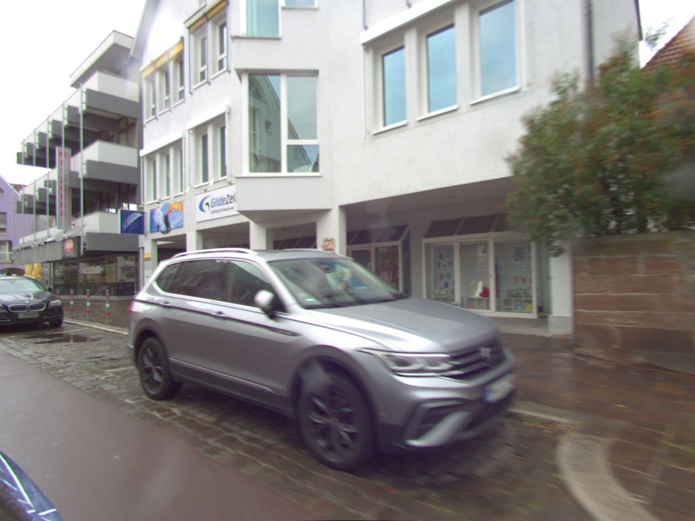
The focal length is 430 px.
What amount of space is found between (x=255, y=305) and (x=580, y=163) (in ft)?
14.2

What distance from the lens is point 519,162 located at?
6548 millimetres

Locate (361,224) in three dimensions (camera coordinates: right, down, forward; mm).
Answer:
(457, -1132, 13973)

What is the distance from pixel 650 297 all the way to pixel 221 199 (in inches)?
493

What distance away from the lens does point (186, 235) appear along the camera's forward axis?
16348 mm

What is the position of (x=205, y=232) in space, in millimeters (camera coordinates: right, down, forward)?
(-5127, -1001, 15775)

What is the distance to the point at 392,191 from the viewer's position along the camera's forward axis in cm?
981

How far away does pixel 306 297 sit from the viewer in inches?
140

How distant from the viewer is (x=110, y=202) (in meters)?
26.3

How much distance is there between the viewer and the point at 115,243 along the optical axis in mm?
22515

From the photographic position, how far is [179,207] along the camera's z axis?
17164 mm

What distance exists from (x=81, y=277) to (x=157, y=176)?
48.4ft

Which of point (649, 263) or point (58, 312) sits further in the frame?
point (58, 312)

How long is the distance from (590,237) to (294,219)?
7943 millimetres

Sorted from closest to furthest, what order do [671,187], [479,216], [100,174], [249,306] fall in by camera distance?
[249,306], [671,187], [479,216], [100,174]

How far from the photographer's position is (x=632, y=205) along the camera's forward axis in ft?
19.0

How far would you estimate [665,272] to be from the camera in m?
5.23

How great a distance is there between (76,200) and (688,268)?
30.0 m

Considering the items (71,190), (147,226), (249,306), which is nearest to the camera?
(249,306)

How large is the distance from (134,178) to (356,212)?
54.3ft

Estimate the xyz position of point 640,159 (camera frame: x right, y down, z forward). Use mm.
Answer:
(3707, -1248, 5408)

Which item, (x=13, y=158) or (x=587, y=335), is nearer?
(x=587, y=335)

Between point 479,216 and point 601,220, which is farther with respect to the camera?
point 479,216
